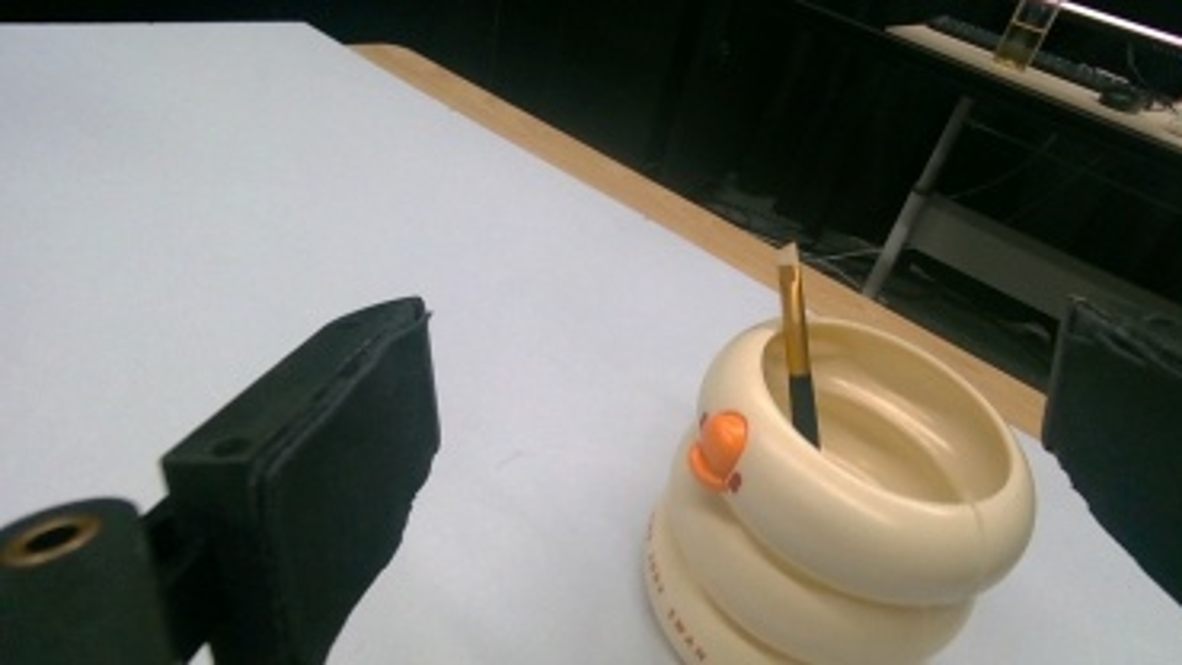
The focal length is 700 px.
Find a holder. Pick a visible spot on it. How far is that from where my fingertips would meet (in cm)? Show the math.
Where the fingertips would meet: pixel (731, 321), depth ≈ 11.2 cm
Holder: pixel (838, 513), depth ≈ 17.5 cm
Ahead = object depth - fingertip depth = 17.5 - 11.2 = 6.3 cm
Right of the fingertips ≈ 3.2 cm
Down from the fingertips ≈ 5.2 cm
Distance = √(ahead² + right² + down²) = √(6.3² + 3.2² + 5.2²) = 8.8 cm
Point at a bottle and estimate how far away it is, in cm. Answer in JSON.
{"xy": [1036, 7], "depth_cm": 120.3}
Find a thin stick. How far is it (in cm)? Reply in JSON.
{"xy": [793, 356], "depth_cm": 22.1}
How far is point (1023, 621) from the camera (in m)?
0.286
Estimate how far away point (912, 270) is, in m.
2.047
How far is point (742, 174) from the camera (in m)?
2.231
